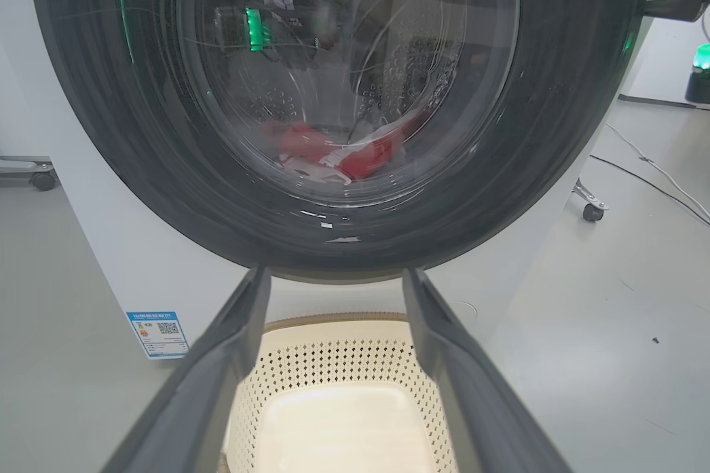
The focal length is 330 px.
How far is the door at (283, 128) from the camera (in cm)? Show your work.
Real span ≈ 41.5 cm
Opposite edges: (83, 128), (596, 128)
Apparent span = 596 − 83 = 513 px
Distance from the camera = focal length × real span / apparent span = 330 × 41.5 / 513 = 26.7 cm
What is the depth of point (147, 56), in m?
0.25
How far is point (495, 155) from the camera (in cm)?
30.8
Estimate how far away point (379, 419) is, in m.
0.44
